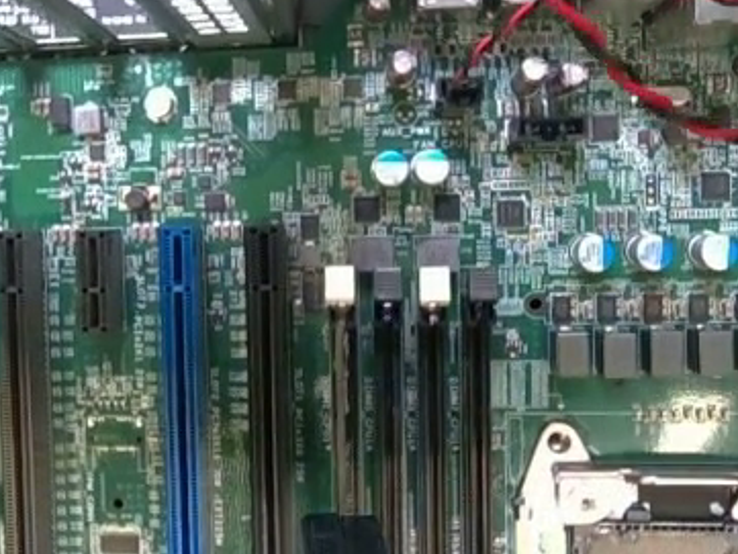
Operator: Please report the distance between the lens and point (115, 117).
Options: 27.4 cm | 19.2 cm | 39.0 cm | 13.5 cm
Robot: 19.2 cm
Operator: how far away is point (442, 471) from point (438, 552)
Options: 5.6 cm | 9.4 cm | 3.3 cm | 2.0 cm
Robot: 2.0 cm
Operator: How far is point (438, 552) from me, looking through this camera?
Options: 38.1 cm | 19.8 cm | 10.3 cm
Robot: 19.8 cm
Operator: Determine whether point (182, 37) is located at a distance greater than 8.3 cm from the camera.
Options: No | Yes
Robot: Yes
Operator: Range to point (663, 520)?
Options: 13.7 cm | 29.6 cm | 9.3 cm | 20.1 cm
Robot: 20.1 cm
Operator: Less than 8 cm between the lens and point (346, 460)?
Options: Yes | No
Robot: No
